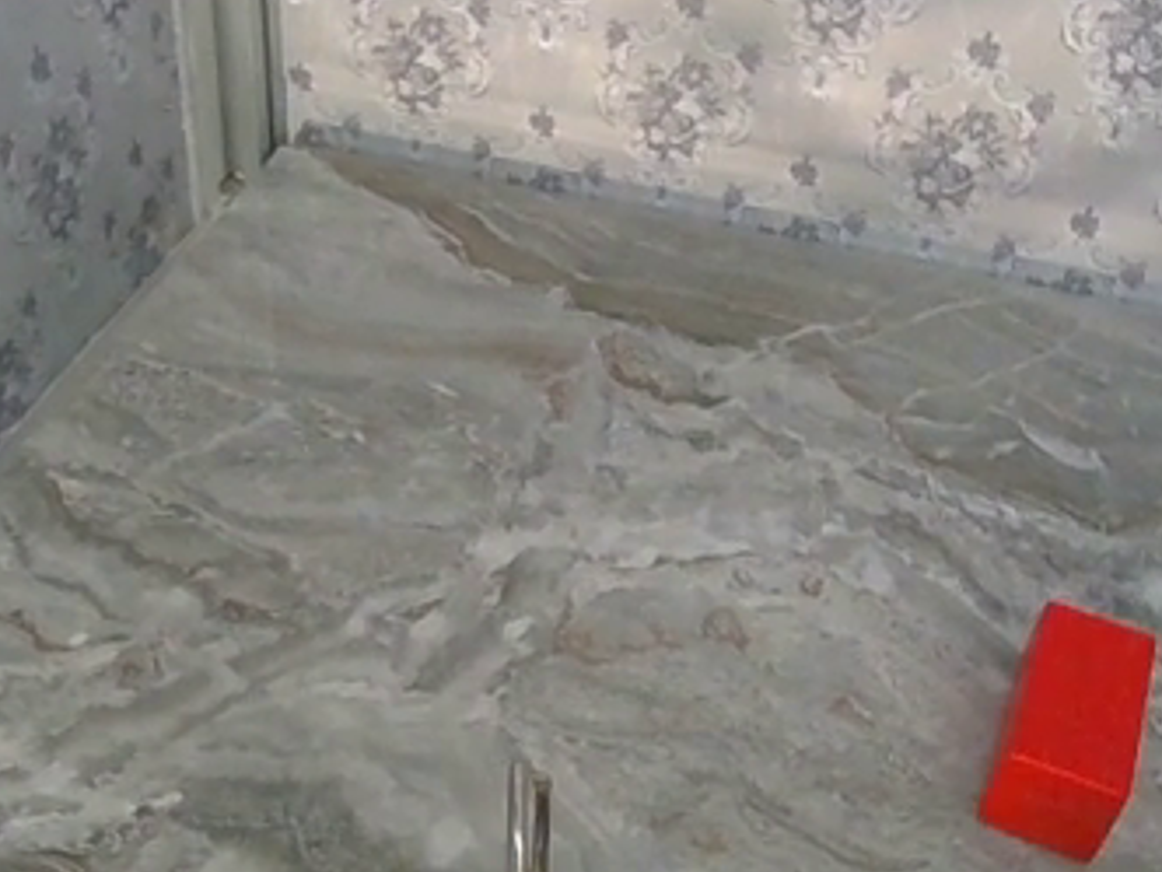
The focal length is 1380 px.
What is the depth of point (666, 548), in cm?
43.1
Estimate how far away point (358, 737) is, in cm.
37.1
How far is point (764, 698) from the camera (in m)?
0.386
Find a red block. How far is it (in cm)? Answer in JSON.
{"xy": [1065, 775], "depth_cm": 33.5}
